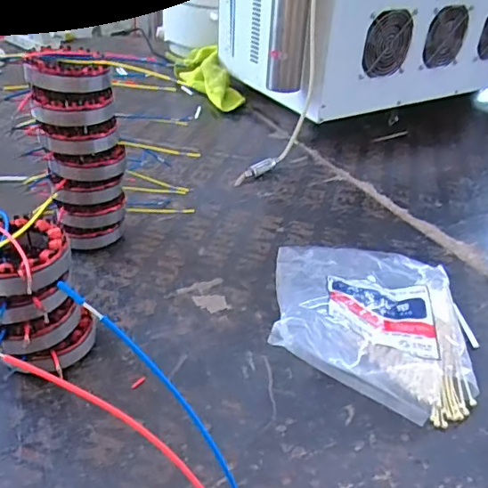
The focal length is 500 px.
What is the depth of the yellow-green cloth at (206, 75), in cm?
113.8
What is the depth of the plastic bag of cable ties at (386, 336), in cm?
53.4
